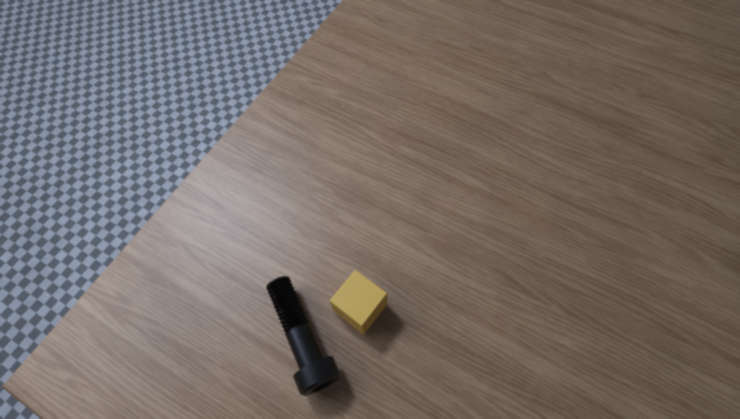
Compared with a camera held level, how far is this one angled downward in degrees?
63

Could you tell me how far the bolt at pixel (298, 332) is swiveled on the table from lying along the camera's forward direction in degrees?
23

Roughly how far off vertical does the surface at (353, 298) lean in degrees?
90

